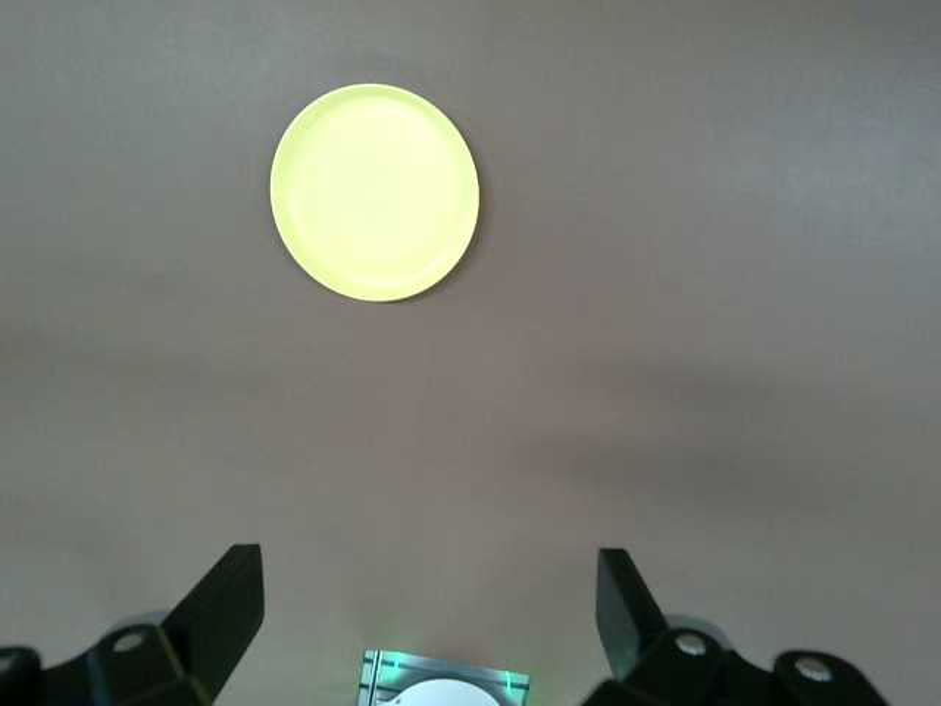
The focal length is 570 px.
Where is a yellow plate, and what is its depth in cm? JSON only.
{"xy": [374, 175], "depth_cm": 50.8}
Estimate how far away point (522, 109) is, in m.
0.49
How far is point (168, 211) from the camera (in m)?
0.53
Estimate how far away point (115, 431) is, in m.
0.59
